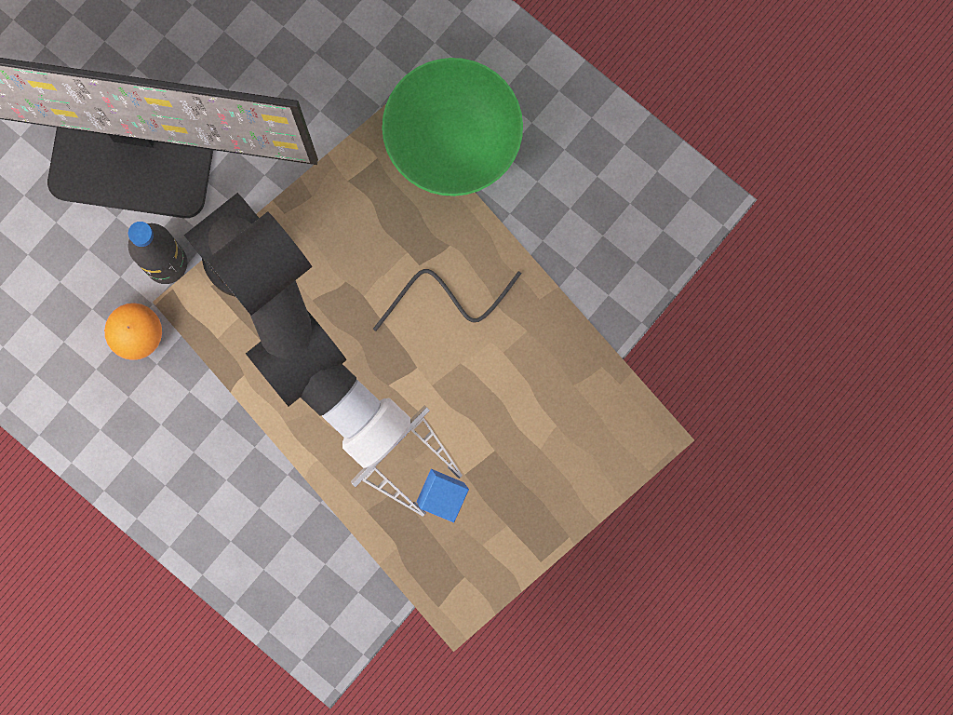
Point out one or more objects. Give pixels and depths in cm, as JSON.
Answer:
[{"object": "monitor", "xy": [145, 134], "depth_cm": 282.8}]

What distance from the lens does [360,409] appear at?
2.533m

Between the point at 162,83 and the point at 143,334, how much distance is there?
451 millimetres

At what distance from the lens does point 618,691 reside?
136.93 inches

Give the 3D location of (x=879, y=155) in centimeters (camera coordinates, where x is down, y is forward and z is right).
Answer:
(-34.0, 358.6, 67.8)

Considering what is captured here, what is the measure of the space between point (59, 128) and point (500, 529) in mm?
827

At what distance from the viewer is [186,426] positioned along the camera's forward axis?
2.925 meters

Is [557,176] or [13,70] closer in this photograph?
[13,70]

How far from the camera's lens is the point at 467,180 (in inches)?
116.03

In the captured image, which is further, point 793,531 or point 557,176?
point 793,531

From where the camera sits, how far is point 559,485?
9.562ft

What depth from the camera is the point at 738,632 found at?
349.0 centimetres

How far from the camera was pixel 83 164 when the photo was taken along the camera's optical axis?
295.9cm

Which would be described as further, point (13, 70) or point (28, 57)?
point (28, 57)

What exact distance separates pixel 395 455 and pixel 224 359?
271 millimetres

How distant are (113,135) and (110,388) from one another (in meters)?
0.347

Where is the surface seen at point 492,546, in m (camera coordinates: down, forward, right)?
(0.257, 2.904, 0.022)

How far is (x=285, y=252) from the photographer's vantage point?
2401mm
